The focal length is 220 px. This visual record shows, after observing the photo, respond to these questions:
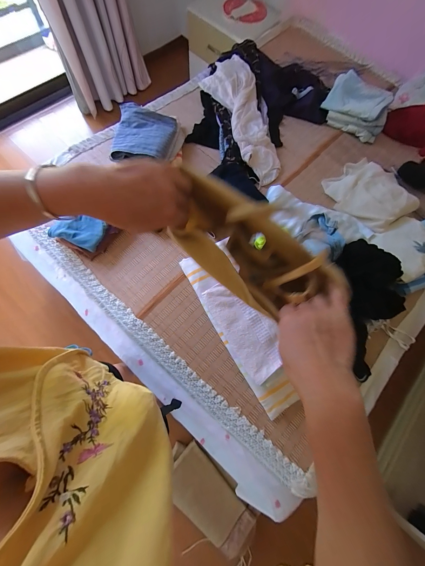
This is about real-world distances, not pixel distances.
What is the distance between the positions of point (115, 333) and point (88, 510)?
2.083 feet

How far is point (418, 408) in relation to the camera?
4.129 feet

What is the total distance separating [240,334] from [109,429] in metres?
0.463

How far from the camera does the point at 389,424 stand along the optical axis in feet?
3.692

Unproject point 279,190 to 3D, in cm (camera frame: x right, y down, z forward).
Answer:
(27.7, -38.3, 92.3)

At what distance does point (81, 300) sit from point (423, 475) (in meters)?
1.776

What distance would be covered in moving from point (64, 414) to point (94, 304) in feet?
2.004

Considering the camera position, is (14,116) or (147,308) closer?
(147,308)

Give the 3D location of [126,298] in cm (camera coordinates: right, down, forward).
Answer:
(-29.9, 5.4, 77.0)

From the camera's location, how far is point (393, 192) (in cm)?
96.0

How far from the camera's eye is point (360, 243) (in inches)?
31.43

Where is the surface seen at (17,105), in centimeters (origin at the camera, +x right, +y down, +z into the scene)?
(-154.8, -140.9, 176.7)

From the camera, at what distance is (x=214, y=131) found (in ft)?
3.359

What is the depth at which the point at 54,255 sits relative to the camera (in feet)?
2.713

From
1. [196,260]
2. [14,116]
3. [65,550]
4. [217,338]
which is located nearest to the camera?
[65,550]

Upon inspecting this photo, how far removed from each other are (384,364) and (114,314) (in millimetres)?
948

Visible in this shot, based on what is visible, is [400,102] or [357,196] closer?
[357,196]

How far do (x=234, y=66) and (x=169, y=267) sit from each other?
1.133m

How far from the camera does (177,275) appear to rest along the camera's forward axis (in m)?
0.793

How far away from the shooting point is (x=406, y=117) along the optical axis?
109.6 centimetres

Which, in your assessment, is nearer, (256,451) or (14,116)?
(256,451)

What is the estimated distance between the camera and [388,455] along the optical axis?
3.866ft

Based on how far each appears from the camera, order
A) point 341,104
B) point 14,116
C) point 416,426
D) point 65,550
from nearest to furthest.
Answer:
point 65,550
point 341,104
point 416,426
point 14,116
